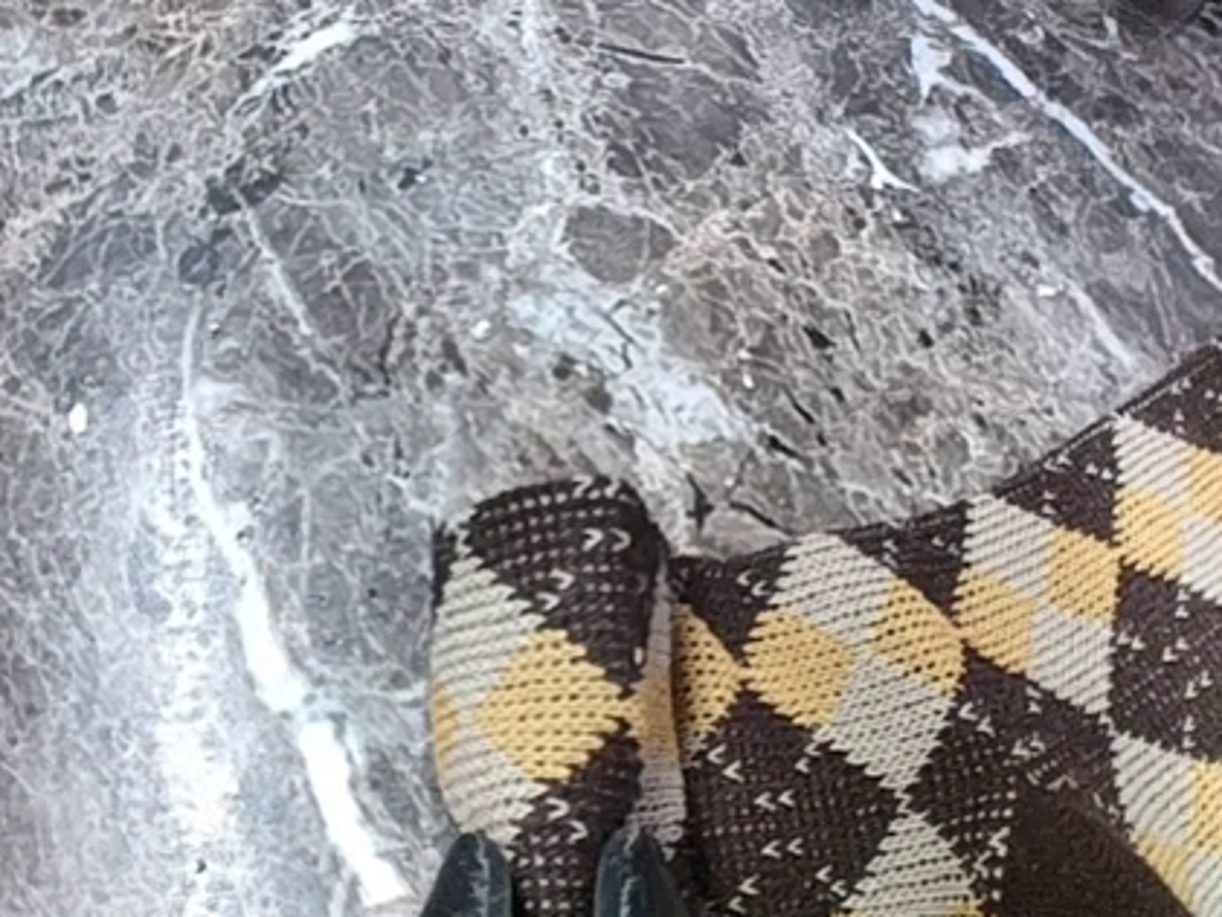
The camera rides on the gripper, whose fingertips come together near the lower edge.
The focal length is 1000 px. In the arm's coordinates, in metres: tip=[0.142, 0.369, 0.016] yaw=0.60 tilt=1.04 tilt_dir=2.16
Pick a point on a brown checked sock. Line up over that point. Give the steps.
Brown checked sock: at (991, 767)
Spot straight below the gripper: (550, 889)
Error right in the image ≈ 0.051 m
Error up in the image ≈ 0.010 m
Image right, in the arm's axes = (cos(yaw), sin(yaw)) = (cos(0.60), sin(0.60)) = (0.825, 0.565)
Image up, in the arm's axes = (-sin(yaw), cos(yaw)) = (-0.565, 0.825)
Move = error right * image right + error up * image up = 0.051 * (0.825, 0.565) + 0.010 * (-0.565, 0.825) = (0.036, 0.037) m
New position = tip + move = (0.142, 0.369) + (0.036, 0.037) = (0.178, 0.406) m
Length of the move = sqrt(0.036^2 + 0.037^2) = 0.052 m
Lined up before moving (within 0.02 m)? 0.052 >= 0.02, so no
